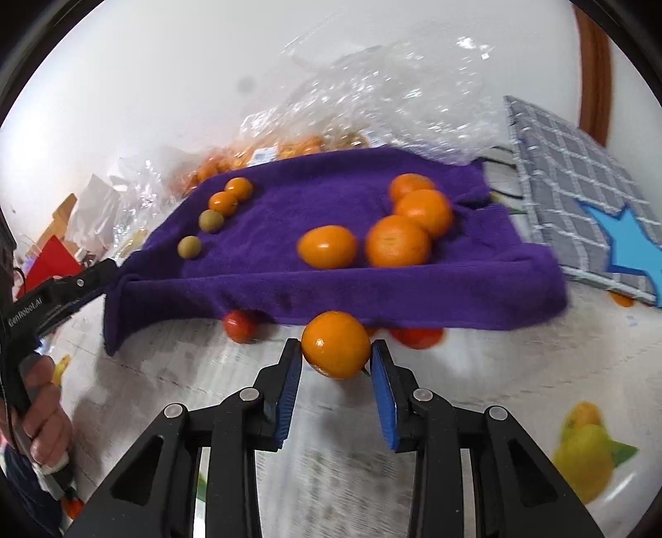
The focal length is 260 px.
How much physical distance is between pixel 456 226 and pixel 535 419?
154mm

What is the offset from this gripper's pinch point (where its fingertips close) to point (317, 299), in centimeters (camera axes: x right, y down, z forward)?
(-1.1, -2.6, 1.3)

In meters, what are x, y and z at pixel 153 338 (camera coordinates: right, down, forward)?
(-0.156, 0.048, 0.172)

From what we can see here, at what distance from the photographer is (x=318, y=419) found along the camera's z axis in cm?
11.8

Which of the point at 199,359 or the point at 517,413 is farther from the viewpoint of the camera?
the point at 199,359

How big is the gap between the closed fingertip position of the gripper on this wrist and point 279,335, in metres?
0.048

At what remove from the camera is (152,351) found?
16.2 cm

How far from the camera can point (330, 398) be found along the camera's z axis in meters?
0.125

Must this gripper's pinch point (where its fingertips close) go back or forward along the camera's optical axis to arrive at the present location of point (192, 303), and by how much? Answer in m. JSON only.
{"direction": "forward", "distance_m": 0.035}

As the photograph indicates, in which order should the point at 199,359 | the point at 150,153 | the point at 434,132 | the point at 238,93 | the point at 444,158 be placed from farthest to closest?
the point at 238,93
the point at 150,153
the point at 434,132
the point at 444,158
the point at 199,359

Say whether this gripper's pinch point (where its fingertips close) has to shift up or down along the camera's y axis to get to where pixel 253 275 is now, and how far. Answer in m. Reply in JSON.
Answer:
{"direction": "up", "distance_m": 0.040}

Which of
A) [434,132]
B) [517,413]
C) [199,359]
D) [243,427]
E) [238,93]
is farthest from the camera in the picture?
[238,93]

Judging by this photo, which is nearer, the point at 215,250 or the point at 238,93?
the point at 215,250

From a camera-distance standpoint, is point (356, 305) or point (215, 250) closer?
point (356, 305)

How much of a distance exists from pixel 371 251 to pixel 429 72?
0.250m

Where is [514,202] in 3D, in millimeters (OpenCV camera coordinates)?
(195, -86, 220)

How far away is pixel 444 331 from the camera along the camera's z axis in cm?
14.0

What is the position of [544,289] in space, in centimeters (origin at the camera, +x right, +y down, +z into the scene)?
(12.4, 0.5, 11.4)

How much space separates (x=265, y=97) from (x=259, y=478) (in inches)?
19.85

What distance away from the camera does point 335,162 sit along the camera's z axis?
0.280m

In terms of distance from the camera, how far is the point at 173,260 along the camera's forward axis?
0.222 meters

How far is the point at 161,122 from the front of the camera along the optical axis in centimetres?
38.9

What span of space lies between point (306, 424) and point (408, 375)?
6.3 centimetres

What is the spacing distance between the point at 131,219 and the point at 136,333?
25.7cm

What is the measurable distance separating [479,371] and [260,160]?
0.396m

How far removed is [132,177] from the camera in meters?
0.288

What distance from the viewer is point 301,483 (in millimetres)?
94
